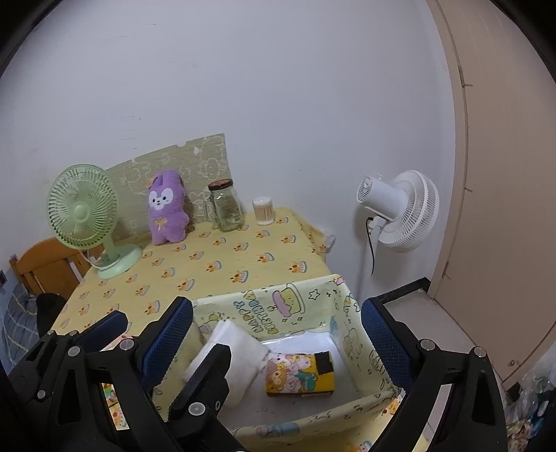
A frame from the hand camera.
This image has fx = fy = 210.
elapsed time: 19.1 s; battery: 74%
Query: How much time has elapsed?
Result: 19.1 s
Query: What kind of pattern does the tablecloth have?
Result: It has small floral motifs scattered over a yellowish background.
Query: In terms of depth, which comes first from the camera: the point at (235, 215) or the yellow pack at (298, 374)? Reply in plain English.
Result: I'd say the yellow pack at (298, 374).
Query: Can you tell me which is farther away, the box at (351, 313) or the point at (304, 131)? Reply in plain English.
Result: The point at (304, 131) lies farther out.
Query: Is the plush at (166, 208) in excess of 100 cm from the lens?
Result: No
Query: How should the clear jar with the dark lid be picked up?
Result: Gently, around its body, kept upright
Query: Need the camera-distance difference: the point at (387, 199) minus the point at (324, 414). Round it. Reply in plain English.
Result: 48 cm farther.
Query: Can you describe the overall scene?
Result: A table with a patterned cloth stands in a room with pale walls, and an open box with a few items inside sits at the near end. A green fan, a purple plush toy, a jar and a small white item are toward the back of the table. A white fan is to the right of the table, and black gripper parts show at the bottom of the view.
